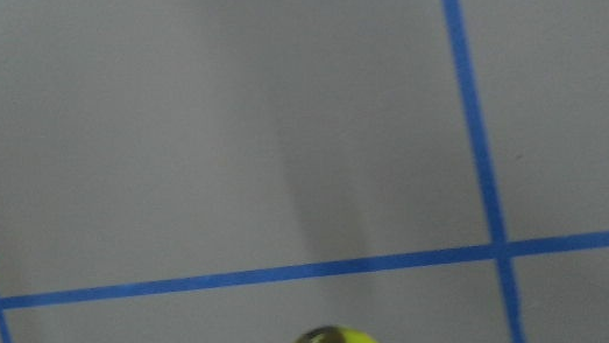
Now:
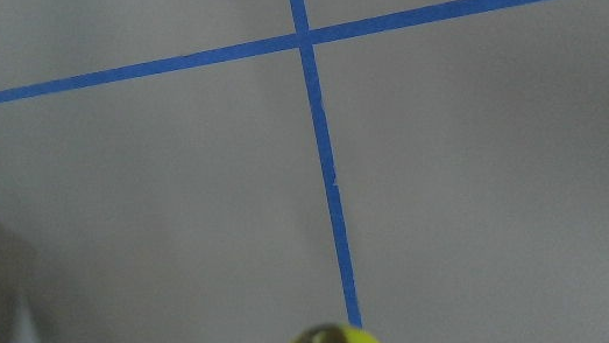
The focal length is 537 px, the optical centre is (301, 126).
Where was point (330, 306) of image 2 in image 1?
out of view
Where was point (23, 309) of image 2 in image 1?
out of view
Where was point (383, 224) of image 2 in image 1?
out of view
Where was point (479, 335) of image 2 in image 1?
out of view
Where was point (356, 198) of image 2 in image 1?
out of view
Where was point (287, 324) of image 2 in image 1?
out of view
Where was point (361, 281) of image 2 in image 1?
out of view
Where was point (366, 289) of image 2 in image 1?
out of view
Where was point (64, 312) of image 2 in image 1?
out of view
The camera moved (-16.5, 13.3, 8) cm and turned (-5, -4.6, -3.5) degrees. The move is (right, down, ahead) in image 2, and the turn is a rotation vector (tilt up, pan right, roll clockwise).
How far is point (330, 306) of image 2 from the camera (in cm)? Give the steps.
Same point in image 1: out of view, so can't triangulate
Depth ≈ 40.9 cm
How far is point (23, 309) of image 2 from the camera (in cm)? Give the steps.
Same point in image 1: out of view, so can't triangulate
Depth ≈ 52.9 cm
